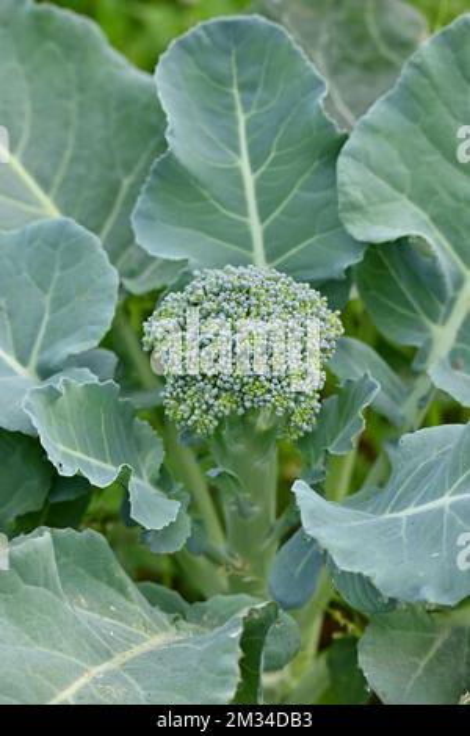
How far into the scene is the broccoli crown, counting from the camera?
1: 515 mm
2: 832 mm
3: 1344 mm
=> 2
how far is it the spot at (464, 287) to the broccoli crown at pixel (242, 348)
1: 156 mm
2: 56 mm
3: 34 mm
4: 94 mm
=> 1
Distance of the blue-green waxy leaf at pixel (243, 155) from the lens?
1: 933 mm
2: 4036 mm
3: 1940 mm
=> 1
